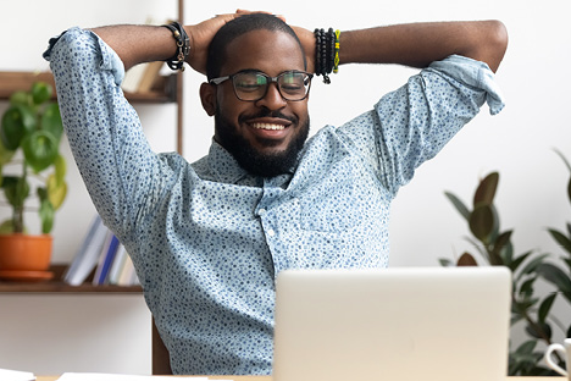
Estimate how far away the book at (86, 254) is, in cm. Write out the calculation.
Edge pixels: (103, 223), (70, 285)
True size ≈ 20.5 cm
Size in the image = sqrt((103 - 70)^2 + (285 - 223)^2) = 70 px
Focal length ≈ 940 px
Depth = focal length * true size / size in the image = 940 * 20.5 / 70 = 275.3 cm
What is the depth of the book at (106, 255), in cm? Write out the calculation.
Edge pixels: (114, 235), (98, 285)
True size ≈ 15.3 cm
Size in the image = sqrt((114 - 98)^2 + (285 - 235)^2) = 52 px
Depth = focal length * true size / size in the image = 940 * 15.3 / 52 = 276.6 cm
